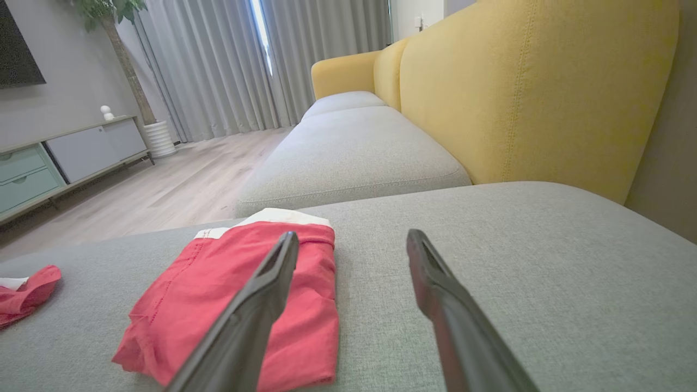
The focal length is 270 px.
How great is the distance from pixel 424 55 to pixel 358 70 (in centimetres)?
170.6

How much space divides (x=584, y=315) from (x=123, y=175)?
129.64 inches

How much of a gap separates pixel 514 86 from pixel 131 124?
3.061 m

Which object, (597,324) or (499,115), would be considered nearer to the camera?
(597,324)

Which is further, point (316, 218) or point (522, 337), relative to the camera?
point (316, 218)

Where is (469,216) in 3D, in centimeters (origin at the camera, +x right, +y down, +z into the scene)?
(15.1, -0.1, 33.6)

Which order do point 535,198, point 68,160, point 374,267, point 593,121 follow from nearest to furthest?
point 374,267 → point 535,198 → point 593,121 → point 68,160

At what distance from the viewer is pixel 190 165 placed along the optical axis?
2408 millimetres

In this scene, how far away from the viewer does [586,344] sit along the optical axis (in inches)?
7.00

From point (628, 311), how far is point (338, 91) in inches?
107.17

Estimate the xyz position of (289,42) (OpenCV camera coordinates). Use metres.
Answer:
(-0.685, -2.035, 3.082)

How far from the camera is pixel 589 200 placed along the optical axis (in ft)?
1.182

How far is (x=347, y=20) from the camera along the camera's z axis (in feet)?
9.818

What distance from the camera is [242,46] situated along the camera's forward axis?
10.121 feet

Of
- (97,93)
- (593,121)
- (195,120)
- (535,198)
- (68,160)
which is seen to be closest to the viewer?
(535,198)

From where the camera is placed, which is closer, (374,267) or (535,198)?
(374,267)

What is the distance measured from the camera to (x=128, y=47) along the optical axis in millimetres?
2836

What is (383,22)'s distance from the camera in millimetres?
3010

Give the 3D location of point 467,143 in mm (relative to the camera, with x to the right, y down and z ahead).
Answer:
(282, -178, 638)

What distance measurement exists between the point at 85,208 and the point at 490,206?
2.494m

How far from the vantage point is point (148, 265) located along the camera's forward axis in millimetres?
331

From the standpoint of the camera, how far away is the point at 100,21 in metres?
2.363

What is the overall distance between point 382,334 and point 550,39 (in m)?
0.530
